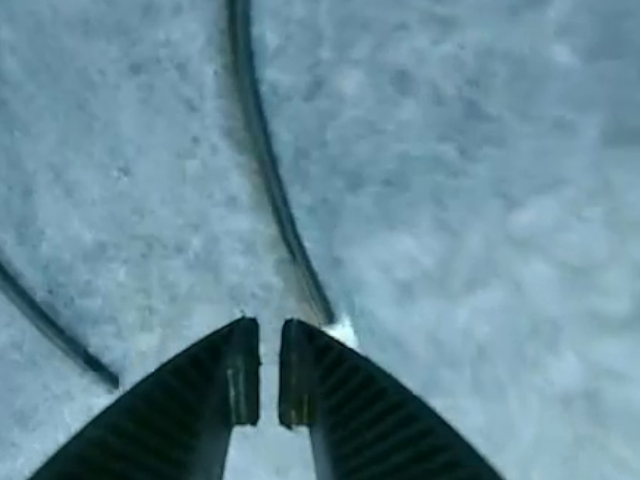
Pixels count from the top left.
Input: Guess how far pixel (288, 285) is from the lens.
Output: 14.3 cm.
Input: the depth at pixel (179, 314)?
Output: 15.3 cm.
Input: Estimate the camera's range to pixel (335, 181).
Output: 12.7 cm.
